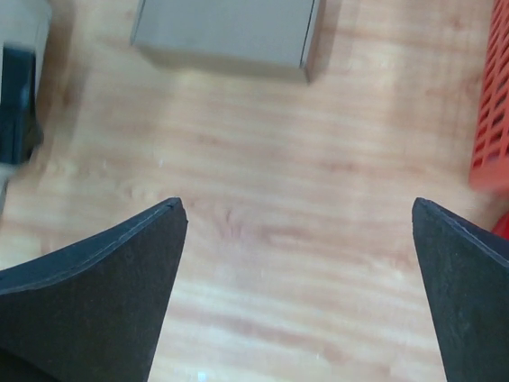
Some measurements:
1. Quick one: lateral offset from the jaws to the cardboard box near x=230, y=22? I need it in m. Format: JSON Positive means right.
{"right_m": -0.062}
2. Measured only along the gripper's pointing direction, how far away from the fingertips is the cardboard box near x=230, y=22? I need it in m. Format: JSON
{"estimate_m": 0.263}
